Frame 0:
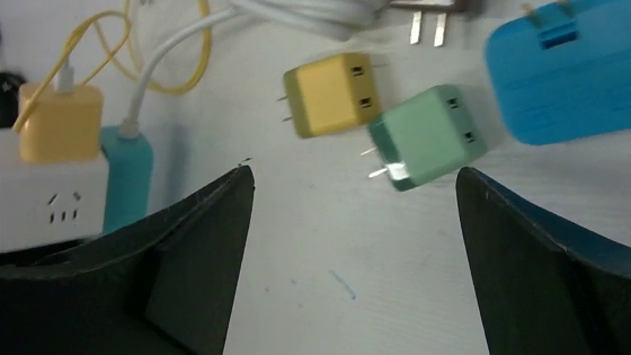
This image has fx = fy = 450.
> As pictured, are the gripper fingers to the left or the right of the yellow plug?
right
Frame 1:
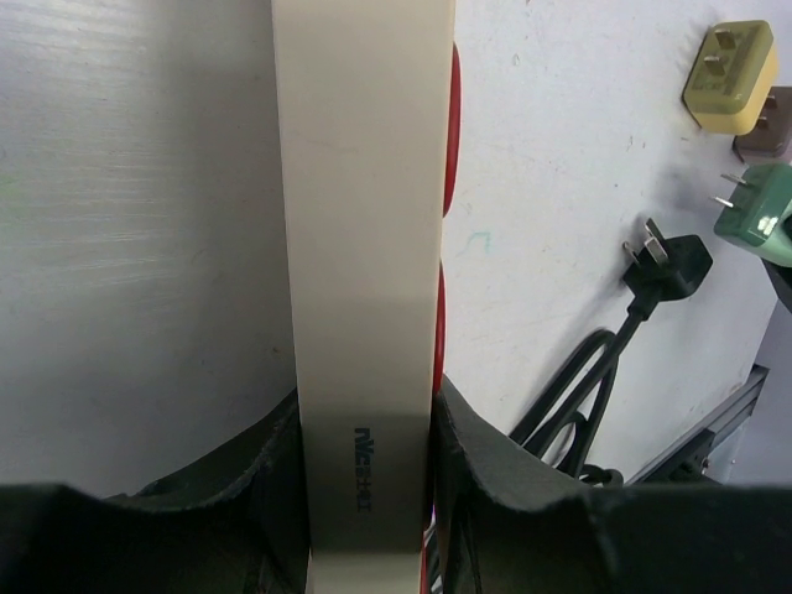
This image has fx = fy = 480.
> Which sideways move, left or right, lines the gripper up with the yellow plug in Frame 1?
right
